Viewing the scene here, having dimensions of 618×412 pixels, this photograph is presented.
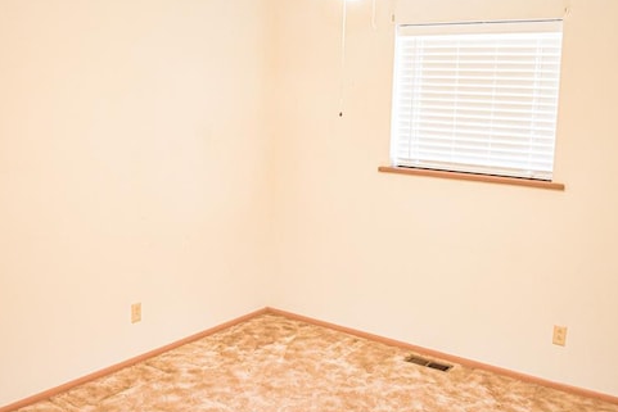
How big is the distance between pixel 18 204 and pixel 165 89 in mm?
1050

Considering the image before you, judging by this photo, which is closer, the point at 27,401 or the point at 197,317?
the point at 27,401

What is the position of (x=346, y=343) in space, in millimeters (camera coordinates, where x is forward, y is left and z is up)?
(4109, -225, -833)

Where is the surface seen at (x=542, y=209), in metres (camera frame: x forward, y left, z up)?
(3.55, -1.22, -0.02)

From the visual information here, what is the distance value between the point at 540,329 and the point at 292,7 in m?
2.42

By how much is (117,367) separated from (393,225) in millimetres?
1764

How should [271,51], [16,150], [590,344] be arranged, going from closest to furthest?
[16,150] → [590,344] → [271,51]

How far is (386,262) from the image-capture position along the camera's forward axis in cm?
410

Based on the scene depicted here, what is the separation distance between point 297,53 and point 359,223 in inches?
45.6

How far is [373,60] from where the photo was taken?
3.98 meters

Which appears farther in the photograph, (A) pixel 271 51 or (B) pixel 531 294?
(A) pixel 271 51

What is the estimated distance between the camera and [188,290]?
400 centimetres

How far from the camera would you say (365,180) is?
4.11m

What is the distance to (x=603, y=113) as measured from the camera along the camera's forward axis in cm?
333

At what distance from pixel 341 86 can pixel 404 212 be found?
87cm

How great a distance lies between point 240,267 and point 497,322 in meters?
1.63

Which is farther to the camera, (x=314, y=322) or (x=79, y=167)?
(x=314, y=322)

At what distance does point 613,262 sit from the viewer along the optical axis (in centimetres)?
340

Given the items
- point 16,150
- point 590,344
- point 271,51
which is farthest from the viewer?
point 271,51

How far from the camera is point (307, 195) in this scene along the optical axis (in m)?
4.37

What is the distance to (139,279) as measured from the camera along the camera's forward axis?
366 cm

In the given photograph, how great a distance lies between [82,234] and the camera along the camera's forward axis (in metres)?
3.30

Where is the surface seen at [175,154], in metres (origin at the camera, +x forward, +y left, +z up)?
(3.76, 0.75, 0.29)
